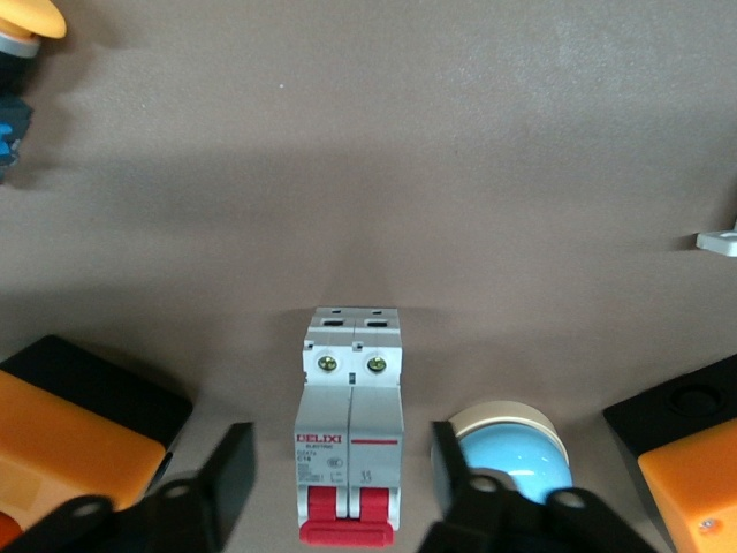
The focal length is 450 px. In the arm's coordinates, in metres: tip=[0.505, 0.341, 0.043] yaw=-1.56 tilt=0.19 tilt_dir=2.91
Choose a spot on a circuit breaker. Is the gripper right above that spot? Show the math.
Circuit breaker: pixel (349, 437)
Where the gripper would land: (341, 440)
Offset right in the picture ≈ 0.004 m
Offset up in the picture ≈ 0.014 m
Picture right, in the arm's axes = (cos(yaw), sin(yaw)) = (cos(-1.56), sin(-1.56)) = (0.011, -1.000)
Picture up, in the arm's axes = (-sin(yaw), cos(yaw)) = (1.000, 0.011)
Move = offset right × picture right + offset up × picture up = 0.004 × (0.011, -1.000) + 0.014 × (1.000, 0.011) = (0.014, -0.004) m
Goal = tip + move = (0.505, 0.341) + (0.014, -0.004) = (0.519, 0.337) m
Distance to move = √(0.014² + (-0.004)²) = 0.015 m
Lined up (within 0.02 m)? 0.015 < 0.02, so yes
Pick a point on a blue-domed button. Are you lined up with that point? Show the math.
Blue-domed button: pixel (507, 448)
Where the gripper would land: (341, 440)
Offset right in the picture ≈ 0.068 m
Offset up in the picture ≈ -0.020 m
Picture right, in the arm's axes = (cos(yaw), sin(yaw)) = (cos(-1.56), sin(-1.56)) = (0.011, -1.000)
Picture up, in the arm's axes = (-sin(yaw), cos(yaw)) = (1.000, 0.011)
Move = offset right × picture right + offset up × picture up = 0.068 × (0.011, -1.000) + (-0.020) × (1.000, 0.011) = (-0.019, -0.068) m
Goal = tip + move = (0.505, 0.341) + (-0.019, -0.068) = (0.486, 0.273) m
Distance to move = √((-0.019)² + (-0.068)²) = 0.071 m
Lined up (within 0.02 m)? 0.071 ≥ 0.02, so no
